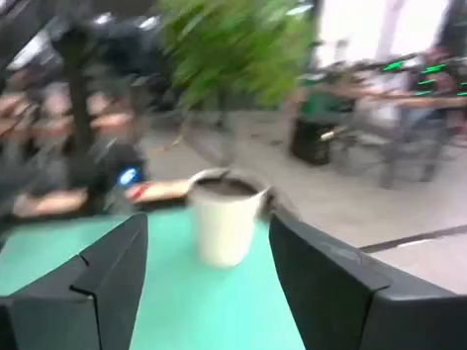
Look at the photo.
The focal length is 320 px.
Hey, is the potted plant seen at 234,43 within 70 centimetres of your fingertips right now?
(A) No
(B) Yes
(B) Yes
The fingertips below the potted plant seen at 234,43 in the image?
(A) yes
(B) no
(A) yes
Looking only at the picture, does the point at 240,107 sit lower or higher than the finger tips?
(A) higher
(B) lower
(A) higher
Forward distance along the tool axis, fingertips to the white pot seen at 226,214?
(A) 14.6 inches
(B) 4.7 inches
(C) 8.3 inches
(A) 14.6 inches
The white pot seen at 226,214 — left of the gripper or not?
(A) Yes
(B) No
(B) No
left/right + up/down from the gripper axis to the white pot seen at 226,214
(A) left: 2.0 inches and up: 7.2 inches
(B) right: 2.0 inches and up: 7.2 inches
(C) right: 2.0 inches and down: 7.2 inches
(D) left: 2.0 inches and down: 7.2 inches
(C) right: 2.0 inches and down: 7.2 inches
